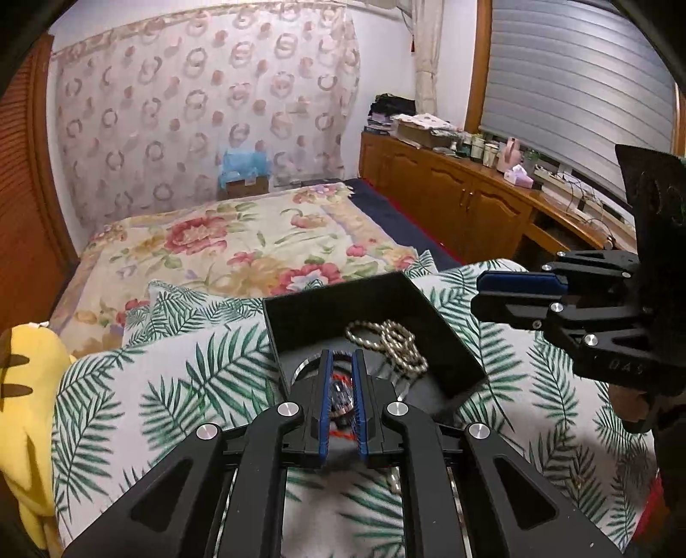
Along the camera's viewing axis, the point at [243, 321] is 25.0 centimetres out.
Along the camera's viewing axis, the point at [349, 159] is 203.7 centimetres out.
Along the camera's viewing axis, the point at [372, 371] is 22.0 centimetres out.
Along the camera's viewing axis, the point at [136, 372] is 18.5 centimetres out.
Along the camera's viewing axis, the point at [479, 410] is 19.5 centimetres out.
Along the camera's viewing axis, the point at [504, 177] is 112.5 centimetres out.
